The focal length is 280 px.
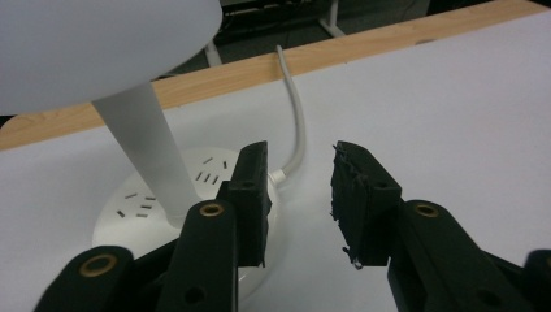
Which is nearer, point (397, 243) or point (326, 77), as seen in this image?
point (397, 243)

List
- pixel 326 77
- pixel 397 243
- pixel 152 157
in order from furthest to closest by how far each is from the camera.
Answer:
pixel 326 77 → pixel 152 157 → pixel 397 243

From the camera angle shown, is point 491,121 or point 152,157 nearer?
point 152,157

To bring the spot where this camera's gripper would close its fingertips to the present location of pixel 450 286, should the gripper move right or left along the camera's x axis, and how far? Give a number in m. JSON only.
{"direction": "right", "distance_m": 0.021}

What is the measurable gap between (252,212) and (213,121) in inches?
8.14

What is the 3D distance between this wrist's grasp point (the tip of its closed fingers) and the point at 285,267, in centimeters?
9.0

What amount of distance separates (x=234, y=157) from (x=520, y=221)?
0.200 m

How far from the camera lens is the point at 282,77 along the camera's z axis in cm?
34.3

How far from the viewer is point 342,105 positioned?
279 mm

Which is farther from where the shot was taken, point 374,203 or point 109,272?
point 374,203

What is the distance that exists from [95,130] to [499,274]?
0.311 meters

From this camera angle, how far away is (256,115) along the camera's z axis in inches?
10.84

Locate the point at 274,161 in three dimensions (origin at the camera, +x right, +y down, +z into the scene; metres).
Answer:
(0.001, 0.005, 0.235)

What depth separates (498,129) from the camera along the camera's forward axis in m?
0.248

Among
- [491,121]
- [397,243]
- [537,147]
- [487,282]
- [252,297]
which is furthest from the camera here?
[491,121]

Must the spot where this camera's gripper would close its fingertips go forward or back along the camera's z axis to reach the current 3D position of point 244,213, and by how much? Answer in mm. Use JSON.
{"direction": "back", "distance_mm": 35}

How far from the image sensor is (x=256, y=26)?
5.638 ft

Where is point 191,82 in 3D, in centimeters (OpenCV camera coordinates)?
(-10.4, -9.2, 35.5)

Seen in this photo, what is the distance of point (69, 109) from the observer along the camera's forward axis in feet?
1.075

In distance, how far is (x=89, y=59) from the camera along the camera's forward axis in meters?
0.064

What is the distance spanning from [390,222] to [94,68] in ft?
0.280

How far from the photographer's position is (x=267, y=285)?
0.169m

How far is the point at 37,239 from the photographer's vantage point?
0.197 metres

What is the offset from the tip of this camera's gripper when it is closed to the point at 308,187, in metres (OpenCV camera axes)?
(0.016, 0.018, 0.103)

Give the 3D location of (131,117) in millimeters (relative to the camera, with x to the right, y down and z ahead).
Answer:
(-56, -15, 111)

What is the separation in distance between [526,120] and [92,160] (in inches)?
15.41
